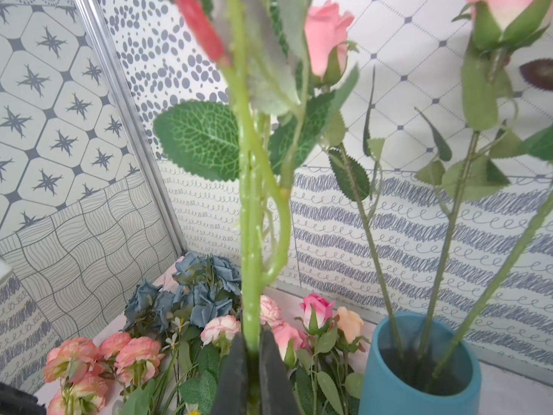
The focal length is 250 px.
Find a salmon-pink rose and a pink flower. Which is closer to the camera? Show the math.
Salmon-pink rose: pixel (313, 302), depth ≈ 40.4 cm
Pink flower: pixel (326, 25), depth ≈ 19.8 cm
Compare the depths: 19.8 < 40.4
Answer: pink flower
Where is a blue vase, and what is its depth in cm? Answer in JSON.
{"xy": [399, 409], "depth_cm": 18.6}
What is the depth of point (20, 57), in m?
0.449
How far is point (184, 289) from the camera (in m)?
0.558
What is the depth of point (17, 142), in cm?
45.8
